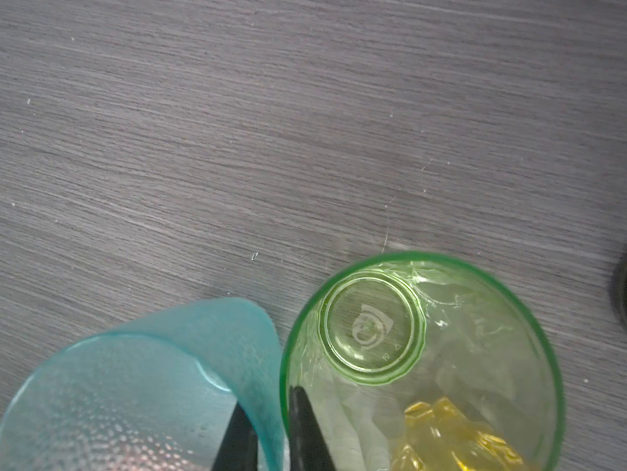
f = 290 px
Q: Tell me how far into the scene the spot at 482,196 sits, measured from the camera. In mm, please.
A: Estimated at 185 millimeters.
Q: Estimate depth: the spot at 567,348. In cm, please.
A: The spot at 567,348 sits about 18.1 centimeters away.
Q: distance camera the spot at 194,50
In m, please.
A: 0.194 meters or so.
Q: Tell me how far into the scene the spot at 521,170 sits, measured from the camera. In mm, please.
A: 185 millimeters or so.
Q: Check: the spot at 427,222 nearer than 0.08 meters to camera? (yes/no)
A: No.
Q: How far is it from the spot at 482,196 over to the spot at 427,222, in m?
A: About 0.034 meters apart.
